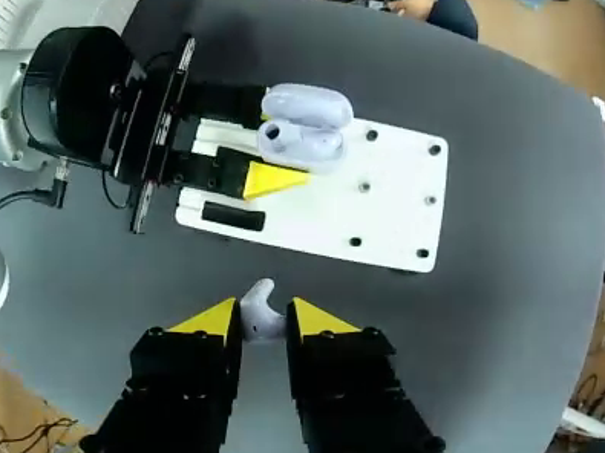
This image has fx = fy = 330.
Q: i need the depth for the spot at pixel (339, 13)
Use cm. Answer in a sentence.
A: Measured from the camera, the spot at pixel (339, 13) is 37.8 cm away.
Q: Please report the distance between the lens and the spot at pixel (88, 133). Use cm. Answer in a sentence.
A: From the viewpoint of this photo, the spot at pixel (88, 133) is 13.2 cm away.
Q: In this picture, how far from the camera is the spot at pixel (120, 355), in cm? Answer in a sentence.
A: Along the camera's viewing axis, the spot at pixel (120, 355) is 34.0 cm out.
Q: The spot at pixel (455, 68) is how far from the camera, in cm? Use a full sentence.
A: The distance from the camera to the spot at pixel (455, 68) comes out to 37.7 cm.
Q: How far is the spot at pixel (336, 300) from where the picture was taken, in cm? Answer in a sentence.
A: The camera is separated from the spot at pixel (336, 300) by 35.2 cm.
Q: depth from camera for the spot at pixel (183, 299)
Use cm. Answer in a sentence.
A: From the viewpoint of this photo, the spot at pixel (183, 299) is 34.7 cm away.
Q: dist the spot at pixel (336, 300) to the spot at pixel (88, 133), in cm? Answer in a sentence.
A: The straight-line distance between the spot at pixel (336, 300) and the spot at pixel (88, 133) is 29.3 cm.
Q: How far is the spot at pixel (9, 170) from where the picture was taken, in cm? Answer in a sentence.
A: The distance between the lens and the spot at pixel (9, 170) is 34.3 cm.
